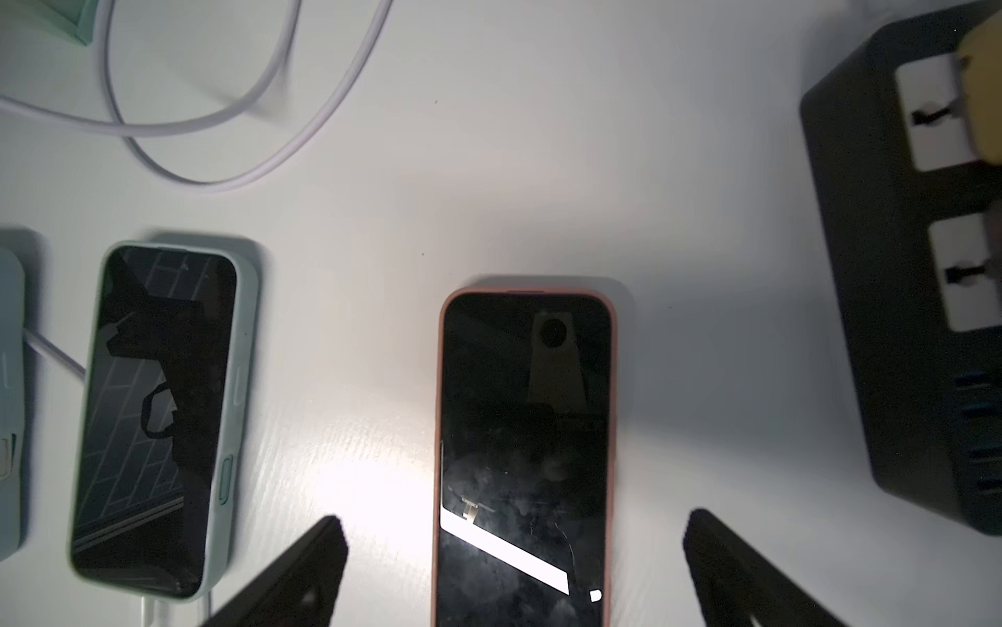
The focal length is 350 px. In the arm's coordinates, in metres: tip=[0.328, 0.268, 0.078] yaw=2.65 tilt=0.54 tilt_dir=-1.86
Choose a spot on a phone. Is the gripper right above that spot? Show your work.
Phone: at (526, 360)
Where the gripper would land: (522, 462)
Error right in the picture ≈ 0.002 m
Error up in the picture ≈ 0.040 m
Picture right, in the arm's axes = (cos(yaw), sin(yaw)) = (cos(2.65), sin(2.65)) = (-0.882, 0.472)
Picture up, in the arm's axes = (-sin(yaw), cos(yaw)) = (-0.472, -0.882)
Move = error right · picture right + error up · picture up = 0.002 · (-0.882, 0.472) + 0.040 · (-0.472, -0.882) = (-0.021, -0.034) m
Goal = tip + move = (0.328, 0.268) + (-0.021, -0.034) = (0.307, 0.234) m
Distance to move = √((-0.021)² + (-0.034)²) = 0.040 m
Lined up (within 0.02 m)? 0.040 ≥ 0.02, so no
